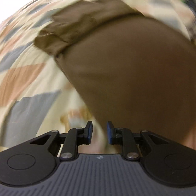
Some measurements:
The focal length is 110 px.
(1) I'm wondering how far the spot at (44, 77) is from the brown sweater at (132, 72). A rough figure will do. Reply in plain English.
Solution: It's about 182mm.
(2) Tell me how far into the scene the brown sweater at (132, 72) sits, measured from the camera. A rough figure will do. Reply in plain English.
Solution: About 191mm.
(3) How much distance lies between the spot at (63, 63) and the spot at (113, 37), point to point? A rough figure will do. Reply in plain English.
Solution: approx 128mm
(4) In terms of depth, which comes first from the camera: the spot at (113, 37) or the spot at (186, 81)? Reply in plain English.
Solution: The nearer one is the spot at (186, 81).
